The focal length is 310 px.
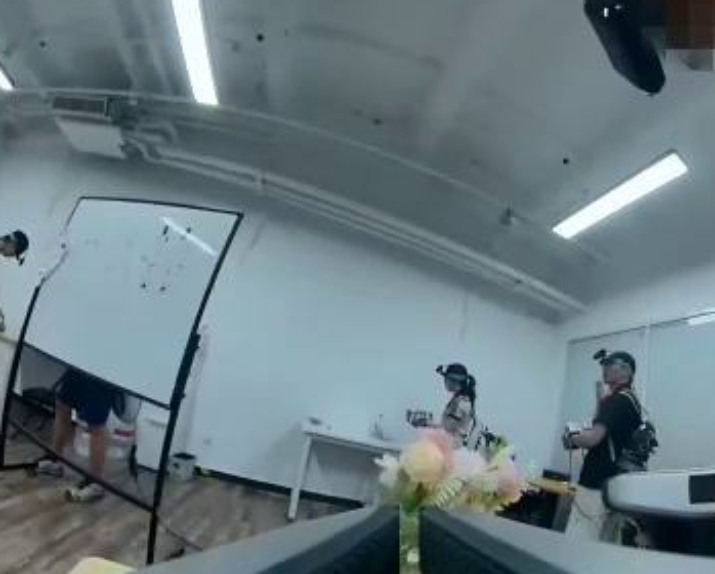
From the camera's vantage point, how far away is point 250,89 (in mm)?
3220

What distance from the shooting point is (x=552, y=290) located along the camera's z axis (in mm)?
3181

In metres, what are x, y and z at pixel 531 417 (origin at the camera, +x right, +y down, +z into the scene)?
(2.141, 1.557, 3.182)

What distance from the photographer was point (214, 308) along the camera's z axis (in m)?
3.128

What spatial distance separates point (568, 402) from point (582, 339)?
84.0 centimetres

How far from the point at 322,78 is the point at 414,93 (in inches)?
36.99

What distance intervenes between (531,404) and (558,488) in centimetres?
160.6

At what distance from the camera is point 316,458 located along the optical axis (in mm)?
2790

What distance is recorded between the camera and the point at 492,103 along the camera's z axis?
269.6 cm

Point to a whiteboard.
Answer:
[121,322]

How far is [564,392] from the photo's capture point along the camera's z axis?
3221 mm

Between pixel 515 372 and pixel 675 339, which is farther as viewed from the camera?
pixel 515 372

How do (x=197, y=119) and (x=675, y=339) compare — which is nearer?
(x=675, y=339)

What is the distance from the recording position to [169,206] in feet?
5.007

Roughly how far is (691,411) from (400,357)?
2.859 meters

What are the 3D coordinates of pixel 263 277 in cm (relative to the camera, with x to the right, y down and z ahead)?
(-98.9, -11.2, 331.8)

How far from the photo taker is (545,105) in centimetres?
245.7

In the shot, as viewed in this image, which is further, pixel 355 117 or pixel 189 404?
pixel 355 117
